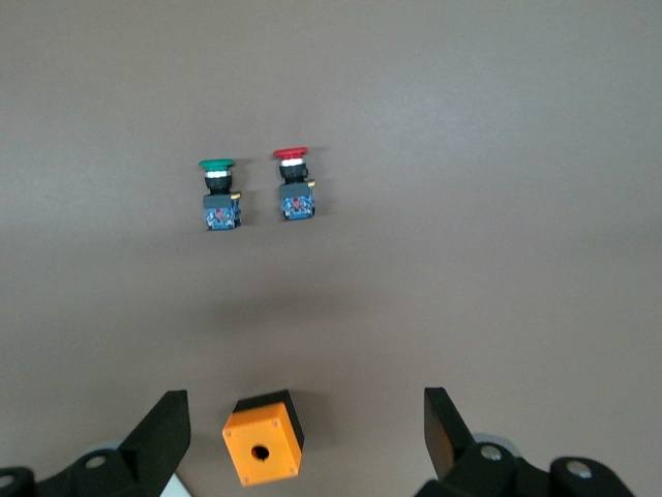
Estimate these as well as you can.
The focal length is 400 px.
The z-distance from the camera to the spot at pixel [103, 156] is 47.1 cm.
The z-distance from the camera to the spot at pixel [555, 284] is 46.6 cm.
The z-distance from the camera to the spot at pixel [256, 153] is 46.0 cm.
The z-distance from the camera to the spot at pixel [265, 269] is 48.7 cm.
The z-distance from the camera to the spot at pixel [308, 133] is 45.1 cm.
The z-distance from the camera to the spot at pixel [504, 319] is 47.9 cm.
